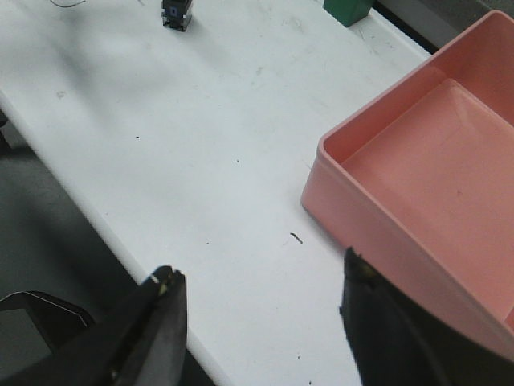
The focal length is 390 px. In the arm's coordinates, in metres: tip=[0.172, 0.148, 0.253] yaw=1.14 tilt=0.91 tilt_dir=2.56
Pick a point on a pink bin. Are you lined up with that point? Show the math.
Pink bin: pixel (409, 185)
Going straight down, the gripper lands at: (210, 374)
Gap right in the picture ≈ 0.210 m
Gap up in the picture ≈ 0.186 m
Picture right, in the arm's axes = (cos(yaw), sin(yaw)) = (cos(1.14), sin(1.14)) = (0.418, 0.909)
Picture up, in the arm's axes = (-sin(yaw), cos(yaw)) = (-0.909, 0.418)
Move = gap right × picture right + gap up × picture up = 0.210 × (0.418, 0.909) + 0.186 × (-0.909, 0.418) = (-0.081, 0.269) m
Goal = tip + move = (0.172, 0.148) + (-0.081, 0.269) = (0.091, 0.417) m
Length of the move = √((-0.081)² + 0.269²) = 0.281 m
Lined up (within 0.02 m)? 0.281 ≥ 0.02, so no
